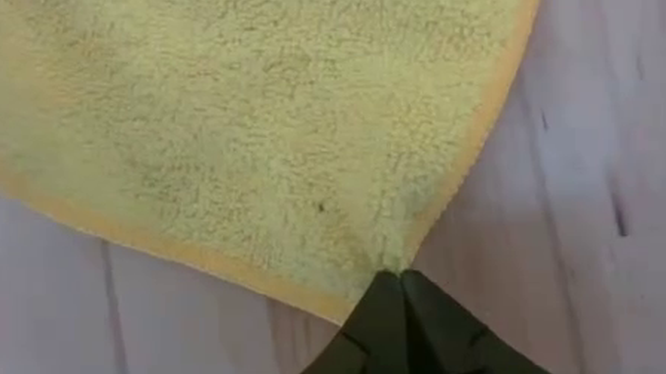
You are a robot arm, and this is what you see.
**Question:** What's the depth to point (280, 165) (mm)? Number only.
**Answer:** 127

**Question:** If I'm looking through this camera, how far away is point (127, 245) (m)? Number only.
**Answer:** 0.134

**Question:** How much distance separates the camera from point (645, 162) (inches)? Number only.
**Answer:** 4.6

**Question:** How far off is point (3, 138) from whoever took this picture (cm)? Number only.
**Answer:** 14.0

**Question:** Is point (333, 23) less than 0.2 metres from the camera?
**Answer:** yes

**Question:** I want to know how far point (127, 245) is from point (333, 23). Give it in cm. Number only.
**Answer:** 8.3

